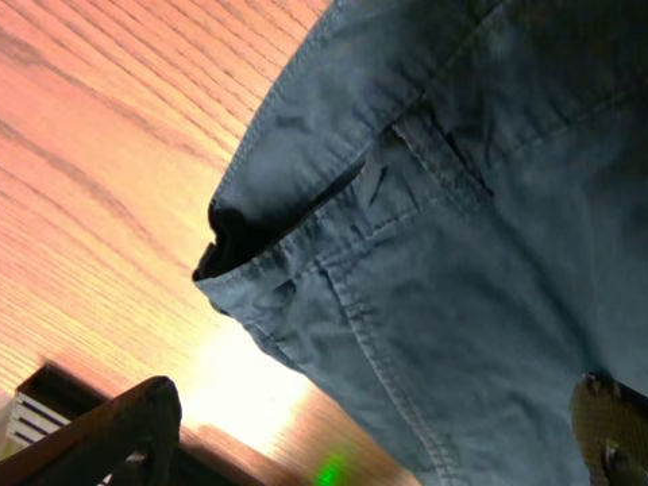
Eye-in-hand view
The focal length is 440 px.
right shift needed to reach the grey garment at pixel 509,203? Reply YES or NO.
YES
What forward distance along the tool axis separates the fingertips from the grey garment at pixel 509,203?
7.8 centimetres
